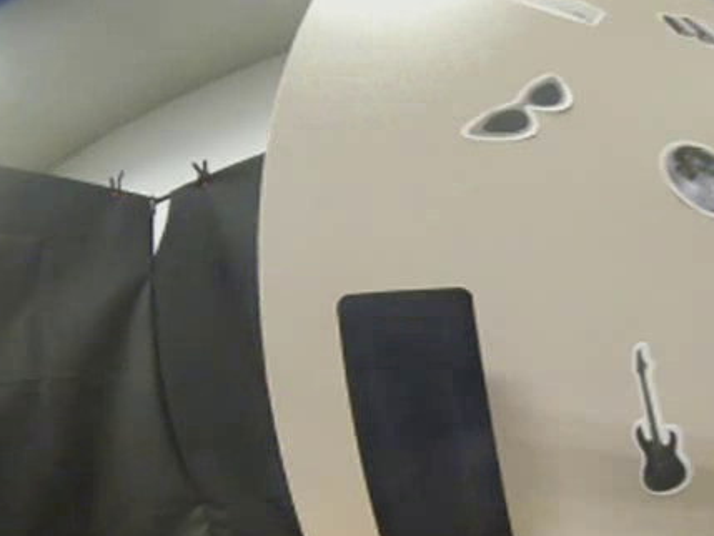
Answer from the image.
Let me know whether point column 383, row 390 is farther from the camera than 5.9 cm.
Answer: Yes
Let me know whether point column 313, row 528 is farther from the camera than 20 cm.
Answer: No
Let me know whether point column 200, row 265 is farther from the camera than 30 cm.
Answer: Yes
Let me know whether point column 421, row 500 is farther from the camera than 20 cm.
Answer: No
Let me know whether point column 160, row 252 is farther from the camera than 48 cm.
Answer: Yes
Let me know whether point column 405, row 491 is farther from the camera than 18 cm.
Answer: No
